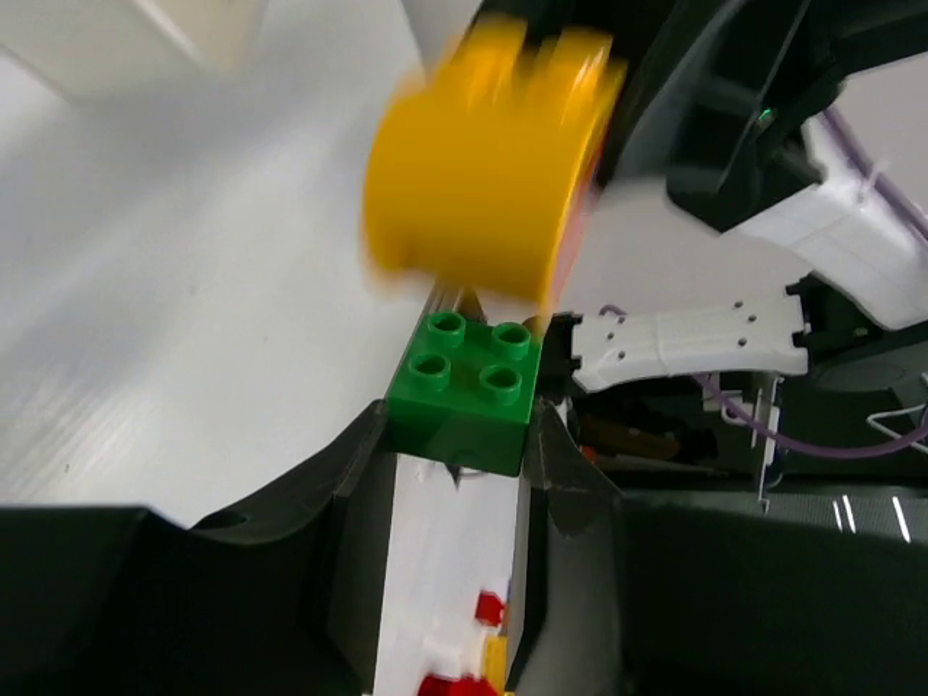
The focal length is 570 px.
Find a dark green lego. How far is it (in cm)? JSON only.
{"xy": [461, 390], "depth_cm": 13.0}
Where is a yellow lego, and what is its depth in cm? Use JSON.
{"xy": [485, 151], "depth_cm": 8.5}
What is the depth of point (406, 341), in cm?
54.8
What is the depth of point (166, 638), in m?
0.030
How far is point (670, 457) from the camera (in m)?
4.405
